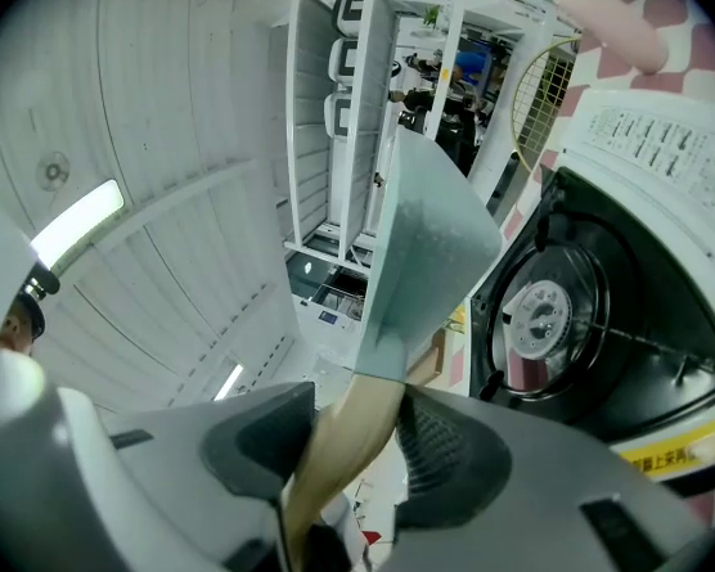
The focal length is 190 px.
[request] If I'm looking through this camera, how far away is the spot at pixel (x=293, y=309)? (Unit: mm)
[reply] 3946 millimeters
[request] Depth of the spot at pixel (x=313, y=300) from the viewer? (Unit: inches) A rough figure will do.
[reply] 221 inches
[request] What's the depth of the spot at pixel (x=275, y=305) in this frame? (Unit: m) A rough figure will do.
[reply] 3.67 meters
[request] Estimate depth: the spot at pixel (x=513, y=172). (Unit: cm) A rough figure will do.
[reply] 125 centimeters
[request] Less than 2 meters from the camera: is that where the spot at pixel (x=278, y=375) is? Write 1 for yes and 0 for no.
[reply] 0
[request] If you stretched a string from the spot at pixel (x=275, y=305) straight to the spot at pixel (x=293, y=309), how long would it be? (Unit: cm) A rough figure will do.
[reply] 41 centimeters
